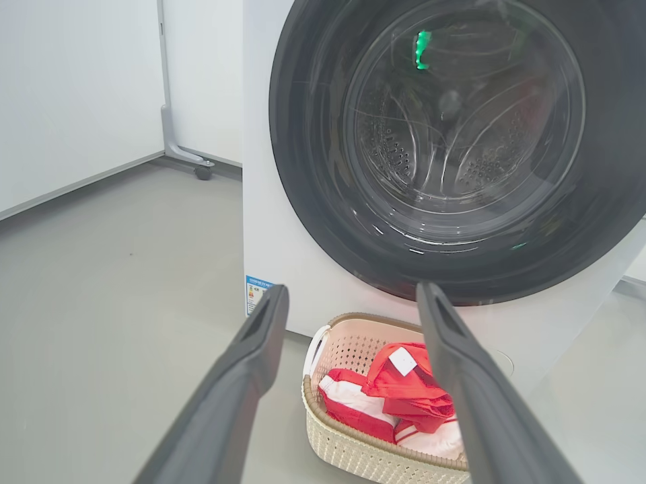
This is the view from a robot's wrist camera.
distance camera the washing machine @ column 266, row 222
approx. 0.599 m
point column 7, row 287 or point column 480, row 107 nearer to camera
point column 480, row 107
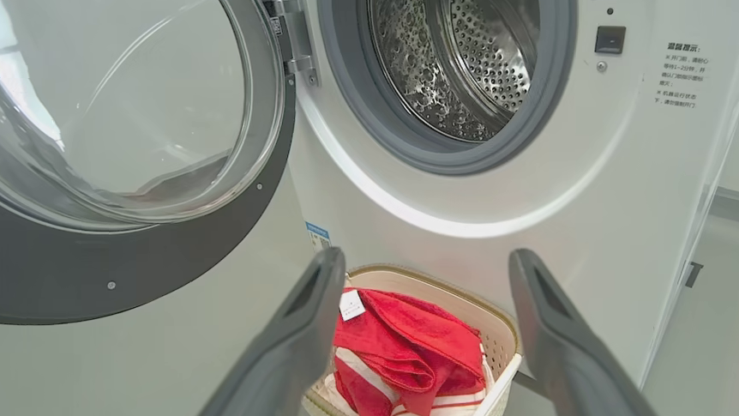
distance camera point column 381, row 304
approx. 0.473 m
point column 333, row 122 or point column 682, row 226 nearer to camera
point column 682, row 226
